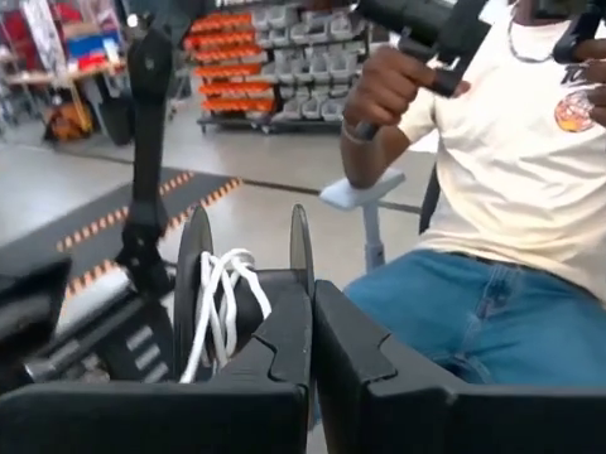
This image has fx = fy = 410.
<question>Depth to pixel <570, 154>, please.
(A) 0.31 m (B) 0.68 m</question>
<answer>B</answer>
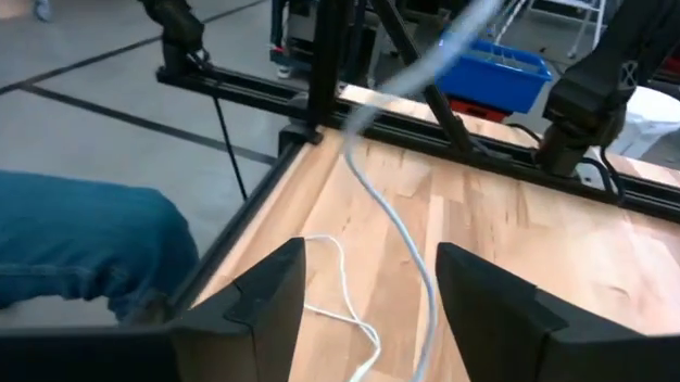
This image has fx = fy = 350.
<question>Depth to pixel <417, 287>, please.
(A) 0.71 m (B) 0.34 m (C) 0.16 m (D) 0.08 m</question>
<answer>B</answer>
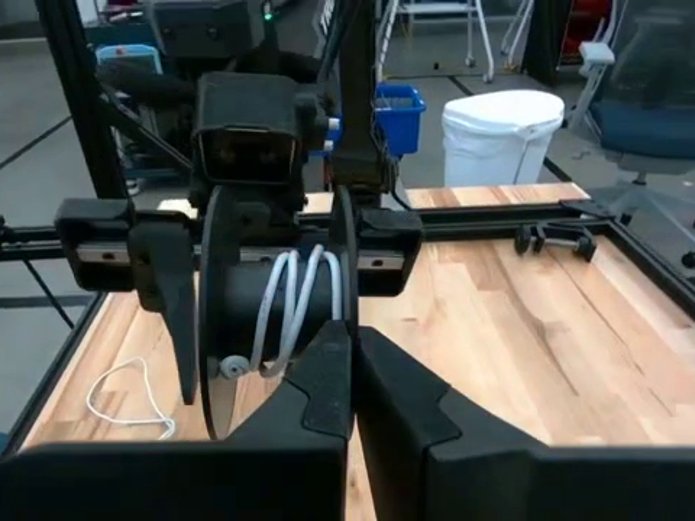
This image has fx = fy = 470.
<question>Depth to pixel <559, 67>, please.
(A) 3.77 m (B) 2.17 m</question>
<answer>A</answer>
